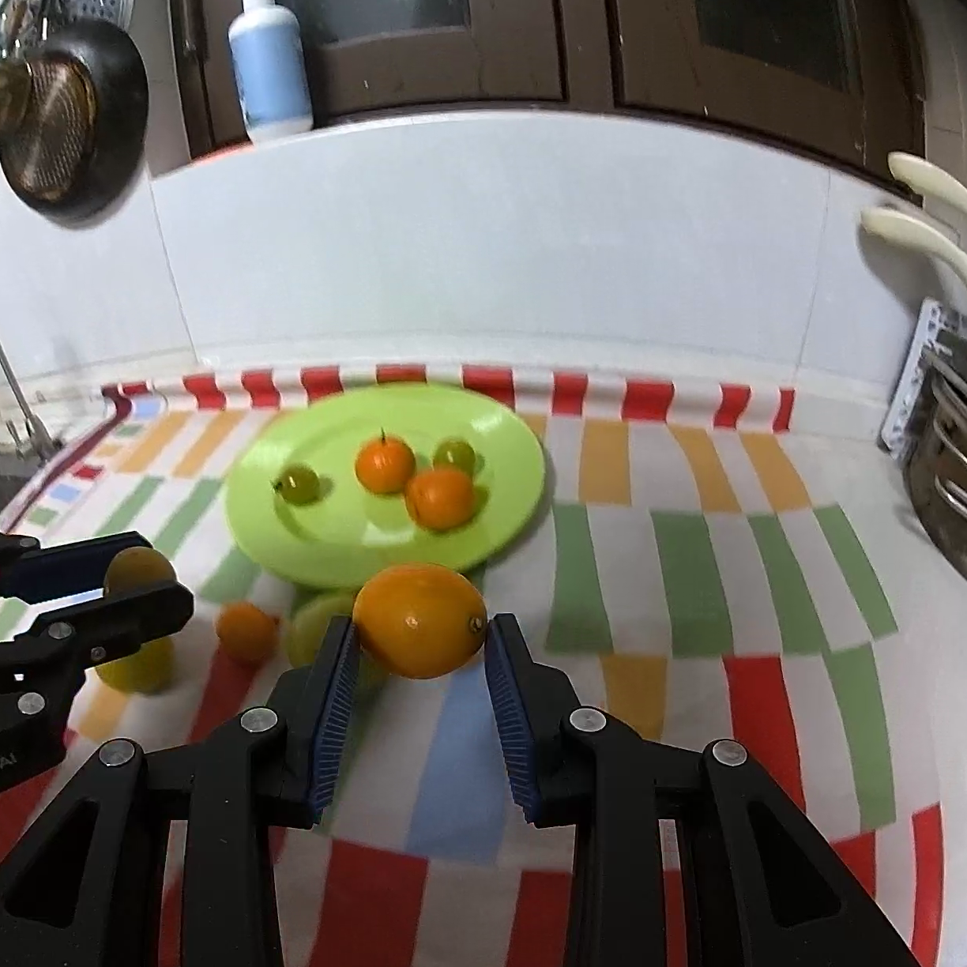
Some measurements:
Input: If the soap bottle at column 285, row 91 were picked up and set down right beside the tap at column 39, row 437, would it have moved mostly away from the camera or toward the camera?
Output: away from the camera
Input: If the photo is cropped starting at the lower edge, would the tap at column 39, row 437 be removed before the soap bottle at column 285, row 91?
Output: yes
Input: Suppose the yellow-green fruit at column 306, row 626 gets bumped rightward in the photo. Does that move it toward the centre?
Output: yes
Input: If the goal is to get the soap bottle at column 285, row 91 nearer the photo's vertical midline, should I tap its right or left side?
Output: left
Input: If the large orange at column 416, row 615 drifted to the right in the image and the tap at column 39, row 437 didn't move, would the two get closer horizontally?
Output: no
